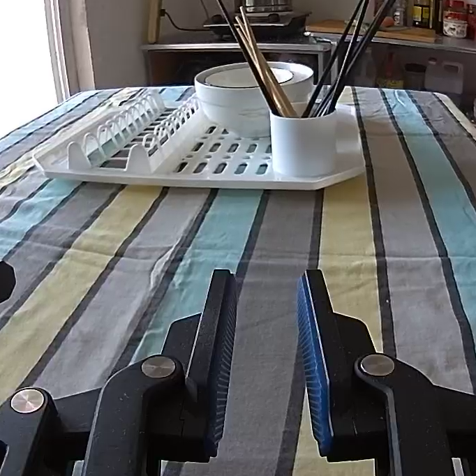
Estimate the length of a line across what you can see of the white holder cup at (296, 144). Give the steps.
Real span ~ 6.5 cm
Endpoints: (271, 145), (336, 143)
Span in pixels = sqrt((336 - 271)**2 + (145 - 143)**2) = 65 px
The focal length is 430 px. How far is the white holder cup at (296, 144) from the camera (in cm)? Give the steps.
Depth = focal length * real span / span in pixels = 430 * 6.5 / 65 = 43.0 cm
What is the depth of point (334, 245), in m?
0.339
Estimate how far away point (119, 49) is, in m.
1.484
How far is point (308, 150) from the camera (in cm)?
41.6
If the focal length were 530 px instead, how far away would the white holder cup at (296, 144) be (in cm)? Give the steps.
Depth = focal length * real span / span in pixels = 530 * 6.5 / 65 = 53.0 cm
